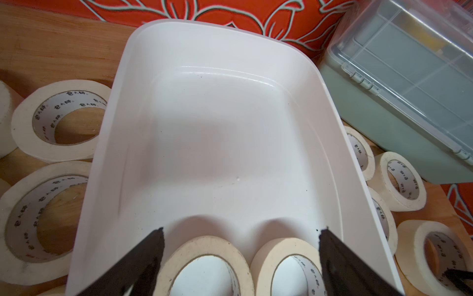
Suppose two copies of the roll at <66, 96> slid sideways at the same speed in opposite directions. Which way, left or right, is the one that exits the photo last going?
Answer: right
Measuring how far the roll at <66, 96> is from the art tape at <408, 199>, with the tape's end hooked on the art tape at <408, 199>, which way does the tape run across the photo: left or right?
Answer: left
